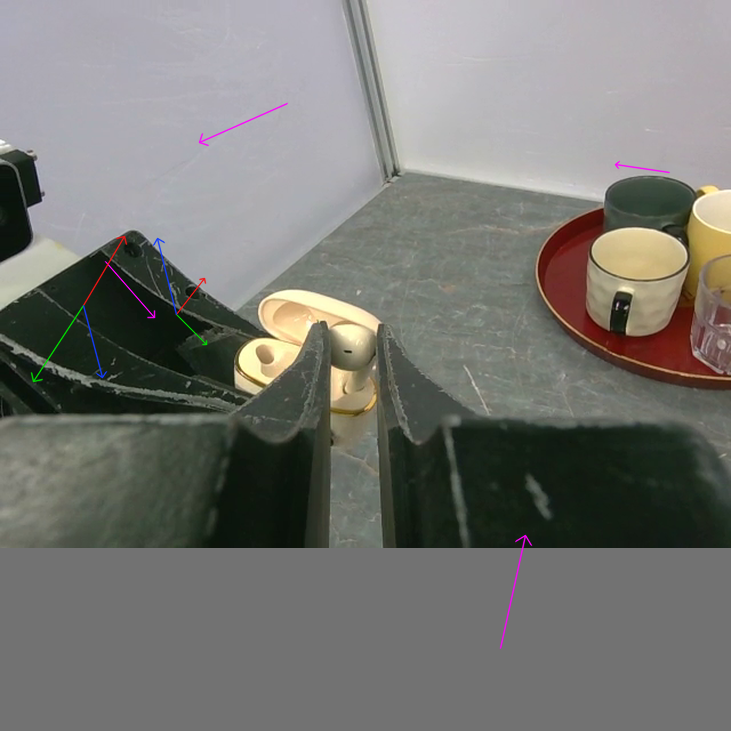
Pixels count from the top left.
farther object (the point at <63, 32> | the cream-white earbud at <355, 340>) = the point at <63, 32>
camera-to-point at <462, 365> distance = 19.7 inches
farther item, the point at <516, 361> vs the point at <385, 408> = the point at <516, 361>
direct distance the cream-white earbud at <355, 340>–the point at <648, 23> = 24.4 inches
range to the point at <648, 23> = 21.1 inches
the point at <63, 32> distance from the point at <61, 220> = 8.4 inches
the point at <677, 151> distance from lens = 23.4 inches
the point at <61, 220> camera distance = 21.2 inches
